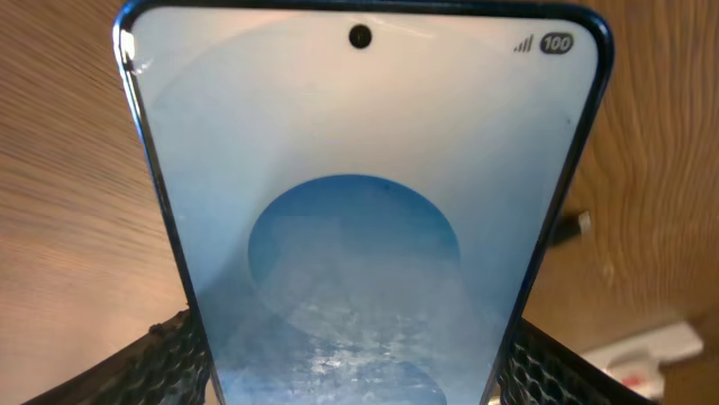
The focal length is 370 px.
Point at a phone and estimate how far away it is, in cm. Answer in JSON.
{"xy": [363, 128], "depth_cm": 6.1}
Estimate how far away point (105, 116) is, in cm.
10.7
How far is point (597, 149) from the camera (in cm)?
15.9
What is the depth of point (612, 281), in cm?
28.2
